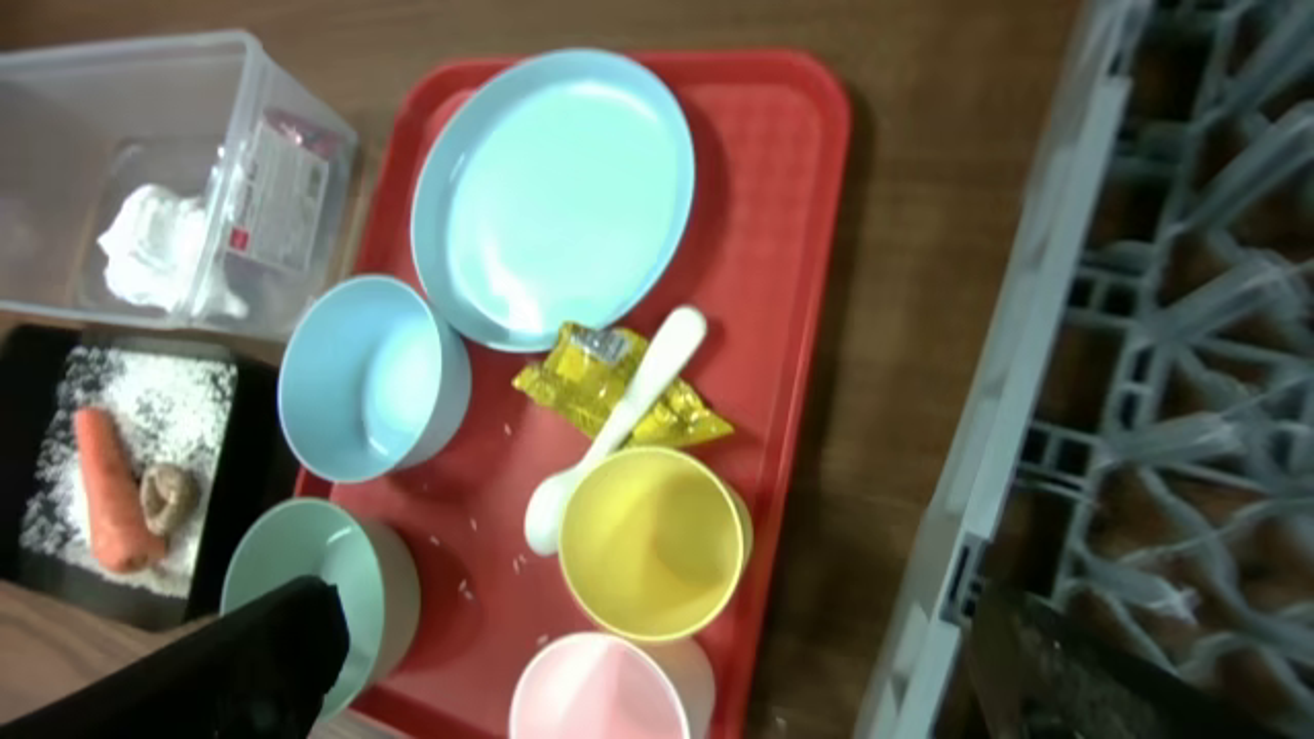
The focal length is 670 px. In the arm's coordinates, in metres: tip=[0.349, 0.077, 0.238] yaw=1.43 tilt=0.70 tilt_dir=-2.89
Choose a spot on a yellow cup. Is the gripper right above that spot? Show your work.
Yellow cup: at (653, 524)
Going straight down, the gripper lands at: (806, 540)
Error right in the picture: about -0.075 m
Error up in the picture: about 0.008 m
Picture right, in the arm's axes = (cos(yaw), sin(yaw)) = (cos(1.43), sin(1.43)) = (0.140, 0.990)
Picture up, in the arm's axes = (-sin(yaw), cos(yaw)) = (-0.990, 0.140)
Move = error right * picture right + error up * picture up = -0.075 * (0.140, 0.990) + 0.008 * (-0.990, 0.140) = (-0.018, -0.073) m
Goal = tip + move = (0.349, 0.077) + (-0.018, -0.073) = (0.331, 0.004) m
Distance to move = sqrt((-0.018)^2 + (-0.073)^2) = 0.075 m
Lined up (within 0.02 m)? 0.075 >= 0.02, so no
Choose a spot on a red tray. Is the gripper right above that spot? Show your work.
Red tray: at (764, 101)
Going straight down, the gripper lands at: (806, 540)
Error right in the picture: about -0.011 m
Error up in the picture: about 0.237 m
Picture right, in the arm's axes = (cos(yaw), sin(yaw)) = (cos(1.43), sin(1.43)) = (0.140, 0.990)
Picture up, in the arm's axes = (-sin(yaw), cos(yaw)) = (-0.990, 0.140)
Move = error right * picture right + error up * picture up = -0.011 * (0.140, 0.990) + 0.237 * (-0.990, 0.140) = (-0.236, 0.022) m
Goal = tip + move = (0.349, 0.077) + (-0.236, 0.022) = (0.113, 0.099) m
Distance to move = sqrt((-0.236)^2 + 0.022^2) = 0.237 m
Lined up (within 0.02 m)? 0.237 >= 0.02, so no
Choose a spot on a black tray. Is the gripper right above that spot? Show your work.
Black tray: at (257, 464)
Going straight down, the gripper lands at: (806, 540)
Error right in the picture: about -0.352 m
Error up in the picture: about 0.042 m
Picture right, in the arm's axes = (cos(yaw), sin(yaw)) = (cos(1.43), sin(1.43)) = (0.140, 0.990)
Picture up, in the arm's axes = (-sin(yaw), cos(yaw)) = (-0.990, 0.140)
Move = error right * picture right + error up * picture up = -0.352 * (0.140, 0.990) + 0.042 * (-0.990, 0.140) = (-0.091, -0.343) m
Goal = tip + move = (0.349, 0.077) + (-0.091, -0.343) = (0.258, -0.266) m
Distance to move = sqrt((-0.091)^2 + (-0.343)^2) = 0.355 m
Lined up (within 0.02 m)? 0.355 >= 0.02, so no
